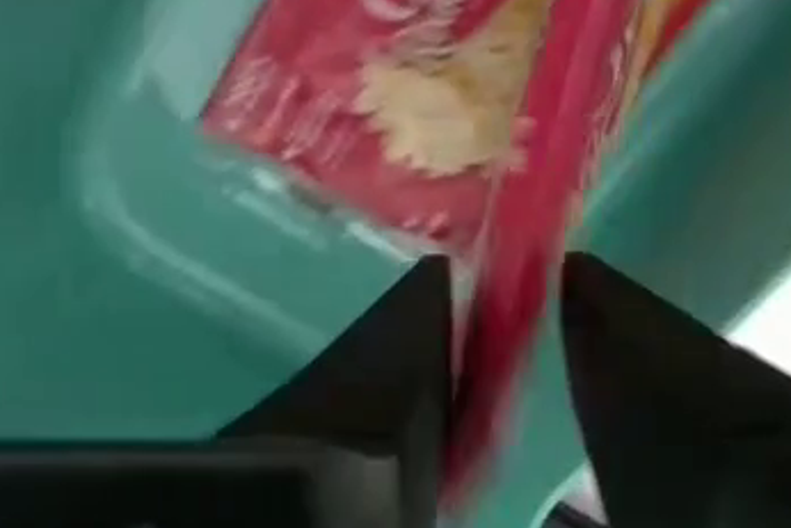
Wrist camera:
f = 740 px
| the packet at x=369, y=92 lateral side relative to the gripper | left |
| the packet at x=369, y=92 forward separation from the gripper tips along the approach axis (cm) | 11 |
